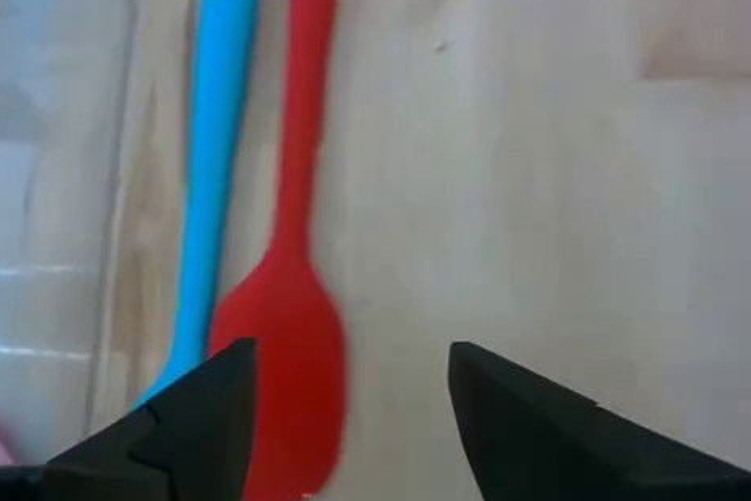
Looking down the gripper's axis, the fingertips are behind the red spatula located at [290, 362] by 0.035 meters.
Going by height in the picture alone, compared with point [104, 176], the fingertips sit lower.
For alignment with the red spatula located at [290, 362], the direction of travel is left.
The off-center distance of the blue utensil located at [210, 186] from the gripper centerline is 0.040 meters to the left.
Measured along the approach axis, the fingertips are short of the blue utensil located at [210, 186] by 0.061 meters.
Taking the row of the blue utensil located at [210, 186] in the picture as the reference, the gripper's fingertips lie below it.
